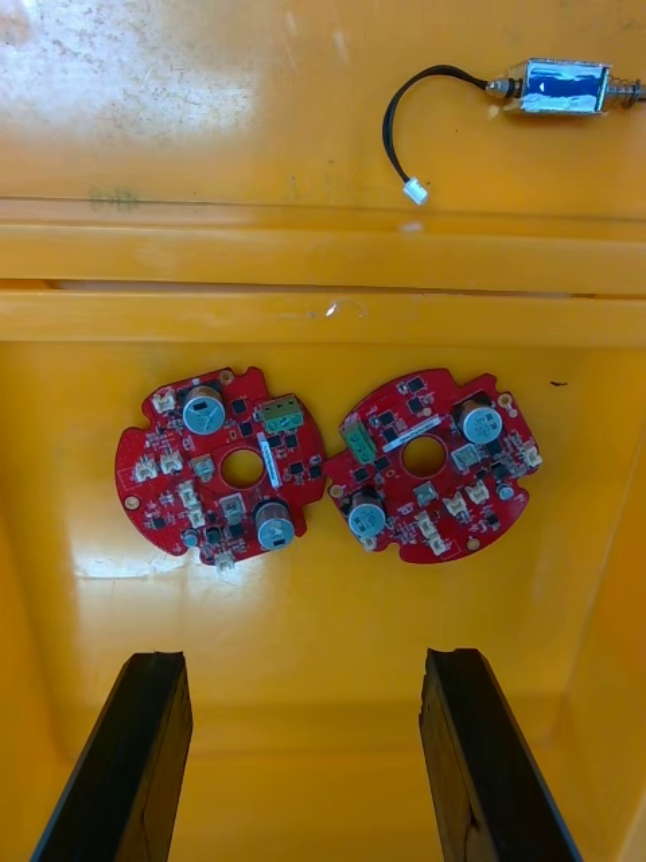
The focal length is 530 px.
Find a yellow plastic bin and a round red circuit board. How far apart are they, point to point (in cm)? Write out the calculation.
Yellow plastic bin: pixel (168, 190), depth ≈ 19.7 cm
Round red circuit board: pixel (485, 445), depth ≈ 23.3 cm
Offset across the image ≈ 16.2 cm
Depth offset = 23.3 - 19.7 = 3.6 cm
Straight-line distance = √(offset across the image² + depth offset²) = √(16.2² + 3.6²) = 16.6 cm
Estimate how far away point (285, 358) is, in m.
0.224
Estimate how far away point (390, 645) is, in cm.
29.2
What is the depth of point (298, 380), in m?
0.228
